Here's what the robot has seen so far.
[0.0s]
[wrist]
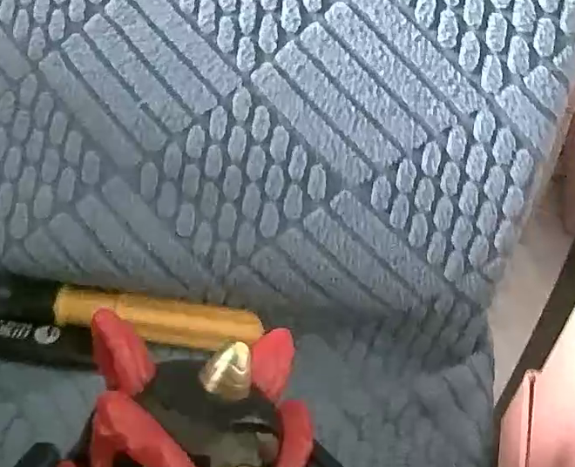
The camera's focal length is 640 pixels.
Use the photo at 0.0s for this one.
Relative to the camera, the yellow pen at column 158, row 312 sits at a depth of two hundred eighty-eight millimetres.
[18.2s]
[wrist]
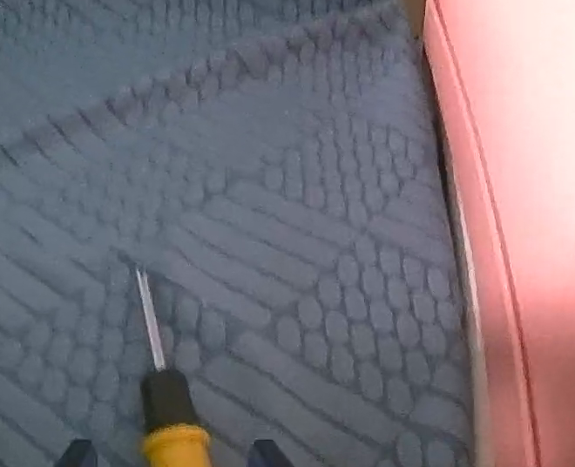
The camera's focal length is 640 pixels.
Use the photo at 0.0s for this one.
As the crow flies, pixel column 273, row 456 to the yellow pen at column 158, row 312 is one hundred eighty-six millimetres.
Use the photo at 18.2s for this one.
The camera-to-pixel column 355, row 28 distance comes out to three hundred sixty millimetres.
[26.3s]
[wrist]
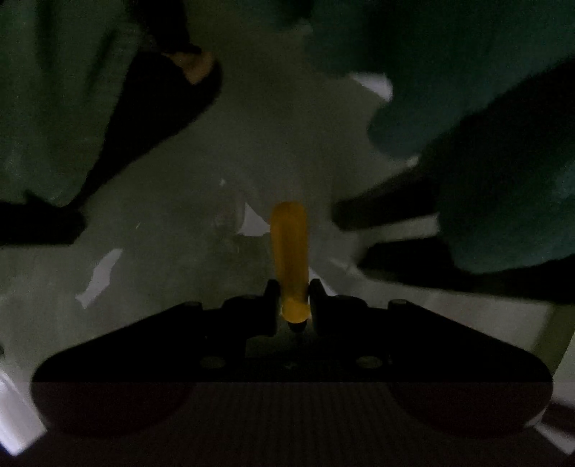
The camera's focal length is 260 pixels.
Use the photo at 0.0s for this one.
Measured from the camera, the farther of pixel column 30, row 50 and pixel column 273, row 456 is pixel column 30, row 50.
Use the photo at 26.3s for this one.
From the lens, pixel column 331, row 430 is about thirty-six millimetres away.
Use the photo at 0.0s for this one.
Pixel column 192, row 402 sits one hundred fourteen millimetres from the camera.
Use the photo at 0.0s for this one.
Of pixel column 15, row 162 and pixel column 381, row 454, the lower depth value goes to pixel column 381, row 454.
